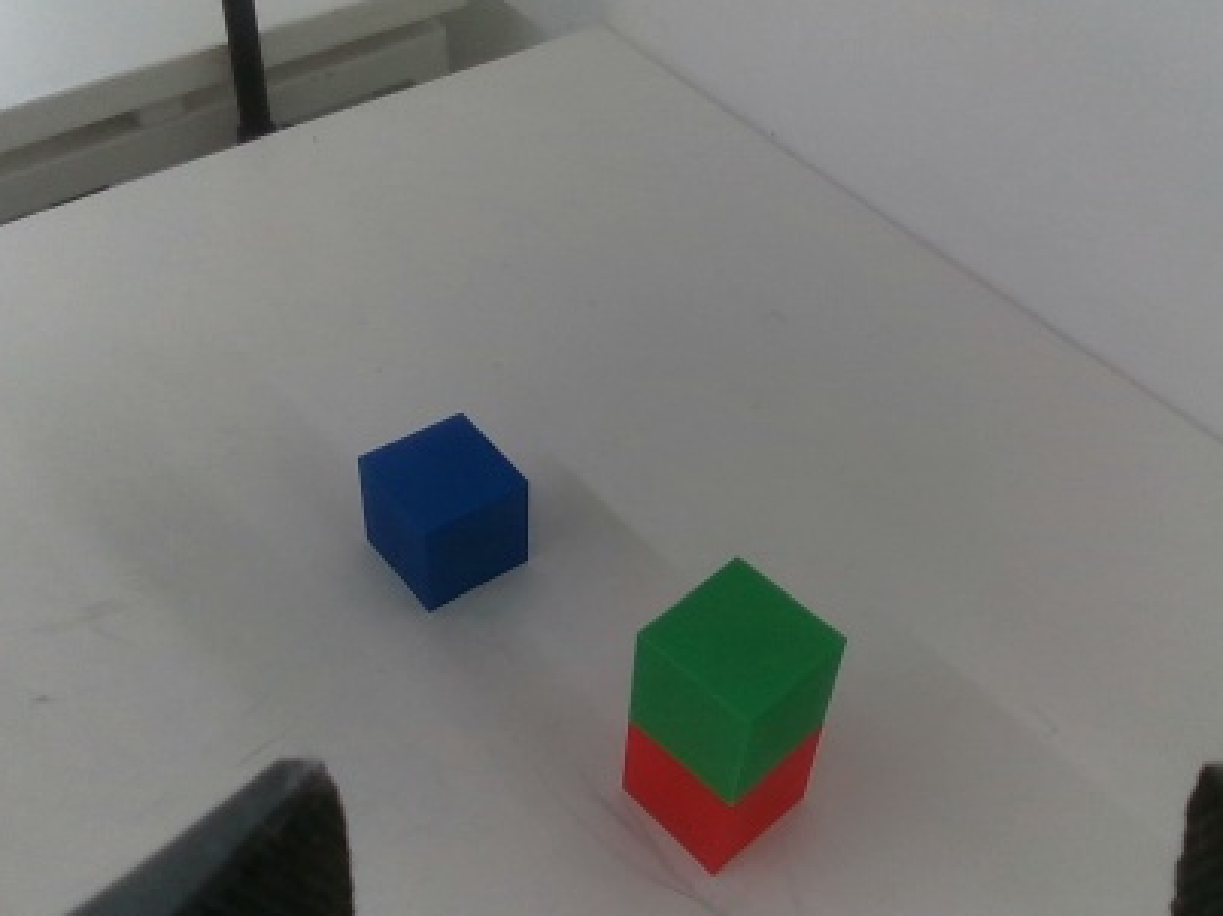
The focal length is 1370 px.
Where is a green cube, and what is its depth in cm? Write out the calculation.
Location: (735, 653)
Opposite edges: (669, 749), (796, 602)
Size in the image = sqrt((796 - 669)**2 + (749 - 602)**2) = 194 px
Physical size ~ 6.6 cm
Distance = focal length * physical size / size in the image = 1370 * 6.6 / 194 = 46.6 cm
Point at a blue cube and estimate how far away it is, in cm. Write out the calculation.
Location: (444, 492)
Opposite edges: (410, 438), (484, 581)
Size in the image = sqrt((484 - 410)**2 + (581 - 438)**2) = 161 px
Physical size ~ 6.7 cm
Distance = focal length * physical size / size in the image = 1370 * 6.7 / 161 = 57.0 cm
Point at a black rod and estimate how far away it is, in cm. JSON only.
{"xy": [250, 104], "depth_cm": 84.1}
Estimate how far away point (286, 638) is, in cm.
55.7
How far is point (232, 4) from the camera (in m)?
0.797
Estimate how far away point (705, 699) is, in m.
0.431
